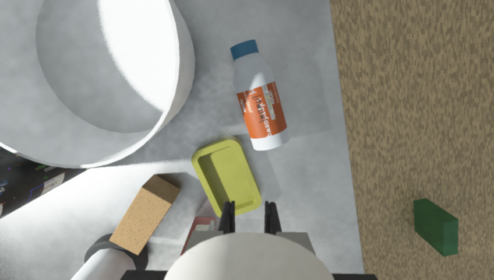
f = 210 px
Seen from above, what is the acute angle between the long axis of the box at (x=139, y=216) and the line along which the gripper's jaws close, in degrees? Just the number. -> 56
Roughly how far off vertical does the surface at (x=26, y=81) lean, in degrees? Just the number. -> 6
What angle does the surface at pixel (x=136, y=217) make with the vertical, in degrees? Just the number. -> 90
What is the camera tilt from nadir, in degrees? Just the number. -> 16
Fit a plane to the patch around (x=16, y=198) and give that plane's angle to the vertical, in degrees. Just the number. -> 0
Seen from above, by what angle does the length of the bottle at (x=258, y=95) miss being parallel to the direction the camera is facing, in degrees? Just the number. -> 18
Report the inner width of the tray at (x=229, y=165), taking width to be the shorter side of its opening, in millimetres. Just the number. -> 51
